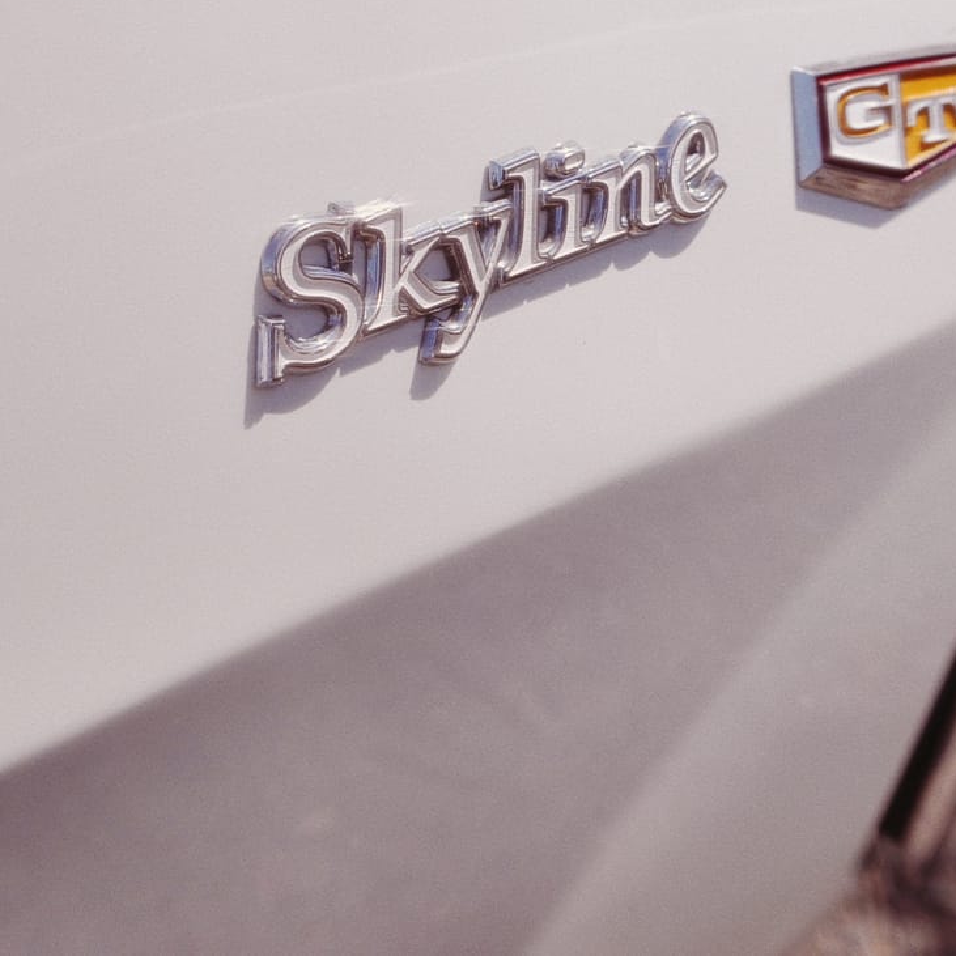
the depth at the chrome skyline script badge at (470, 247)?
0.620 m.
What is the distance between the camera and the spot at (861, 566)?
0.740 m.
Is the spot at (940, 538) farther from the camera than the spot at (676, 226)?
Yes.
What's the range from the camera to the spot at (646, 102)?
0.654 m.
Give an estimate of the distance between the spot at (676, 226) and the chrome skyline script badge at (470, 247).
0.064 m.
